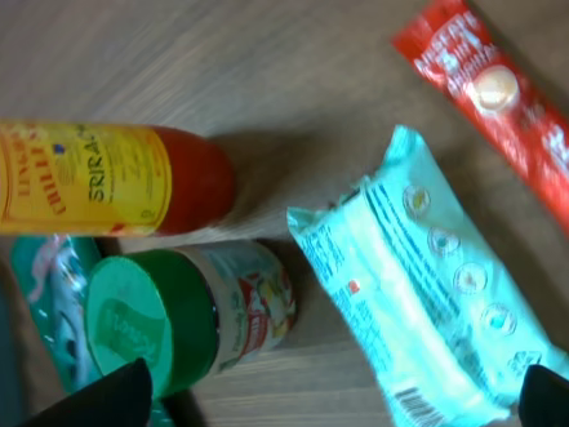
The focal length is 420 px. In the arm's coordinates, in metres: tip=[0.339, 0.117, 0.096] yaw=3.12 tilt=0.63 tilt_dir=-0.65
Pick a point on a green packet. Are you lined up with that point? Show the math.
Green packet: at (412, 275)
Going straight down, the gripper lands at: (433, 313)
Error right in the picture ≈ -0.008 m
Error up in the picture ≈ 0.014 m
Picture right, in the arm's axes = (cos(yaw), sin(yaw)) = (cos(3.12), sin(3.12)) = (-1.000, 0.022)
Picture up, in the arm's axes = (-sin(yaw), cos(yaw)) = (-0.022, -1.000)
Move = error right × picture right + error up × picture up = -0.008 × (-1.000, 0.022) + 0.014 × (-0.022, -1.000) = (0.008, -0.014) m
New position = tip + move = (0.339, 0.117) + (0.008, -0.014) = (0.347, 0.103) m
Length of the move = √(0.008² + (-0.014)²) = 0.016 m
Lined up (within 0.02 m)? 0.016 < 0.02, so yes
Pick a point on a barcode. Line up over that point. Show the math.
Barcode: at (421, 412)
Going straight down, the gripper lands at: (433, 313)
Error right in the picture ≈ -0.005 m
Error up in the picture ≈ -0.043 m
Picture right, in the arm's axes = (cos(yaw), sin(yaw)) = (cos(3.12), sin(3.12)) = (-1.000, 0.022)
Picture up, in the arm's axes = (-sin(yaw), cos(yaw)) = (-0.022, -1.000)
Move = error right × picture right + error up × picture up = -0.005 × (-1.000, 0.022) + (-0.043) × (-0.022, -1.000) = (0.006, 0.043) m
New position = tip + move = (0.339, 0.117) + (0.006, 0.043) = (0.345, 0.160) m
Length of the move = √(0.006² + 0.043²) = 0.043 m
Lined up already (within 0.02 m)? 0.043 ≥ 0.02, so no
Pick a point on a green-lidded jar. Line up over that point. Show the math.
Green-lidded jar: at (191, 307)
Going straight down, the gripper lands at: (433, 313)
Error right in the picture ≈ -0.089 m
Error up in the picture ≈ -0.002 m
Picture right, in the arm's axes = (cos(yaw), sin(yaw)) = (cos(3.12), sin(3.12)) = (-1.000, 0.022)
Picture up, in the arm's axes = (-sin(yaw), cos(yaw)) = (-0.022, -1.000)
Move = error right × picture right + error up × picture up = -0.089 × (-1.000, 0.022) + (-0.002) × (-0.022, -1.000) = (0.089, 0.000) m
New position = tip + move = (0.339, 0.117) + (0.089, 0.000) = (0.428, 0.117) m
Length of the move = √(0.089² + 0.000²) = 0.089 m
Lined up already (within 0.02 m)? 0.089 ≥ 0.02, so no
